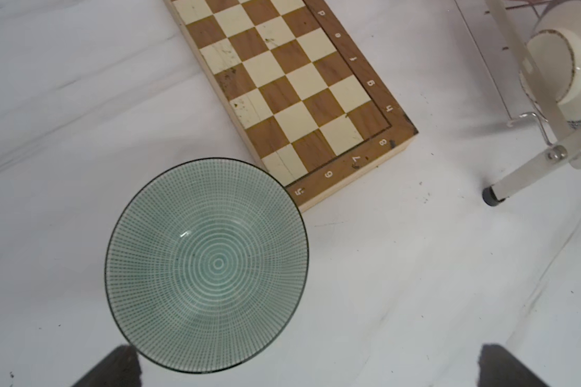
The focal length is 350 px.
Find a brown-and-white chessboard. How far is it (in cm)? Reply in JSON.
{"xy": [320, 120], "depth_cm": 27.4}
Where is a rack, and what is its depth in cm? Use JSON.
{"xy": [578, 146], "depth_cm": 21.2}
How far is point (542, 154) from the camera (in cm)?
23.6
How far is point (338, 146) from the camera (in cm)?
26.9
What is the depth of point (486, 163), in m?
0.315
